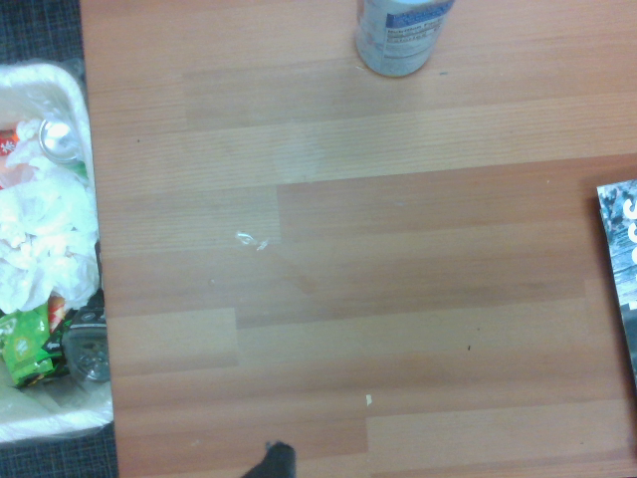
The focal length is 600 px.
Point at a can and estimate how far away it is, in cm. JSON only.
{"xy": [399, 30], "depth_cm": 36.0}
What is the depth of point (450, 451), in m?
0.431
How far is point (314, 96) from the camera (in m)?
0.437
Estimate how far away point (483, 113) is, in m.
0.436
